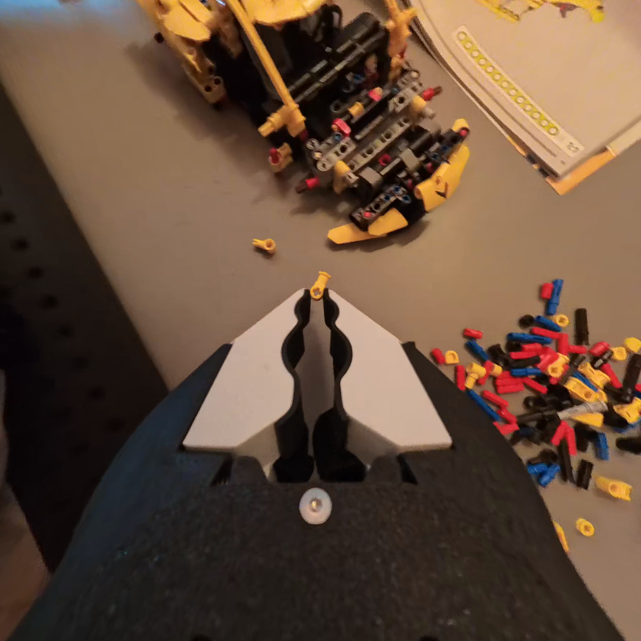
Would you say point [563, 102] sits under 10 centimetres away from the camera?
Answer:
No
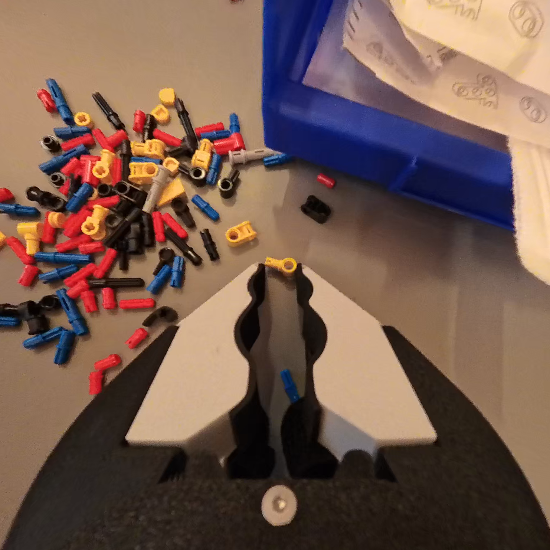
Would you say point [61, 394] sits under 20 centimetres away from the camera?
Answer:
Yes
